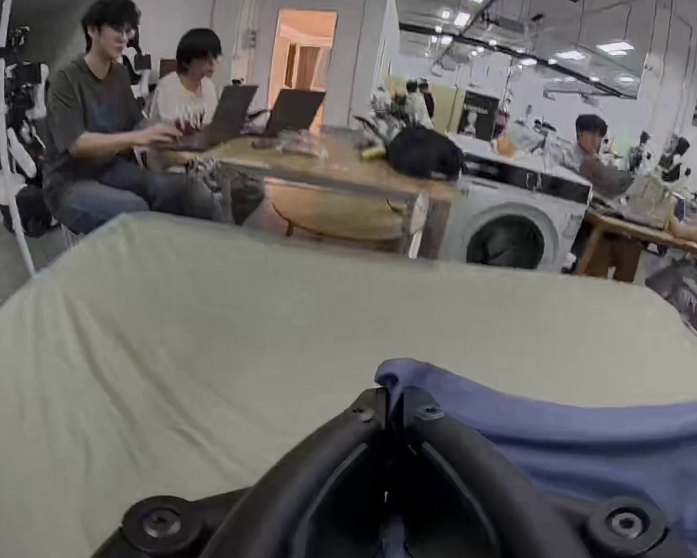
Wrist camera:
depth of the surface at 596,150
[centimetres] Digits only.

158.1

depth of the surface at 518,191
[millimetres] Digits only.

1095

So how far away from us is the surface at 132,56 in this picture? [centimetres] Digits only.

225.0

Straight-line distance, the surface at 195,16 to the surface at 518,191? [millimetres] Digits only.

5867

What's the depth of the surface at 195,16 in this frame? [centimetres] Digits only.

384.7

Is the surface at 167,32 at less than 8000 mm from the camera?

yes

